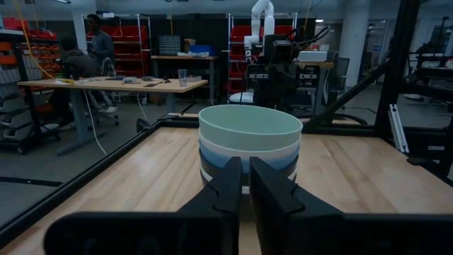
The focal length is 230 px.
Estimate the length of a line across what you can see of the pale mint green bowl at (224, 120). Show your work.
Physical span ≈ 13.3 cm
Edge pixels: (199, 124), (300, 132)
Apparent span = √((300 − 199)² + (132 − 124)²) = 101 px
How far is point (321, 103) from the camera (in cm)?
281.7
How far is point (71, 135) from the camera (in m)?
3.25
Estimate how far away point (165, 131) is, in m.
0.77
